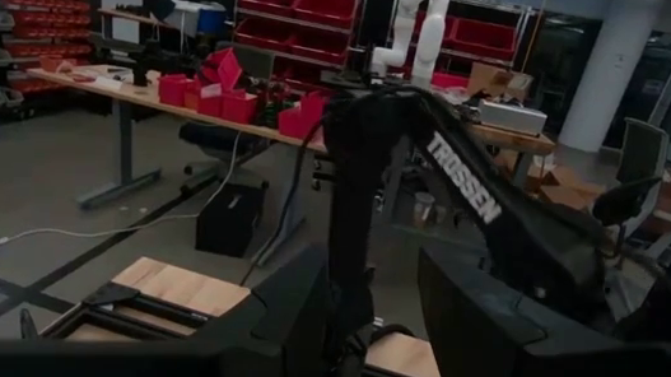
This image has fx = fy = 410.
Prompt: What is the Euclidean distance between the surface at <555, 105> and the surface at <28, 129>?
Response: 17.8 ft

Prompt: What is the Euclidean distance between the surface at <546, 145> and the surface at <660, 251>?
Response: 5.2 ft

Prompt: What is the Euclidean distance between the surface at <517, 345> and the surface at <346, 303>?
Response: 1.6 ft

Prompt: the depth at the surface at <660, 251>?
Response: 9.0 ft

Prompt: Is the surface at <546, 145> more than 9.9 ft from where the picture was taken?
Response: No

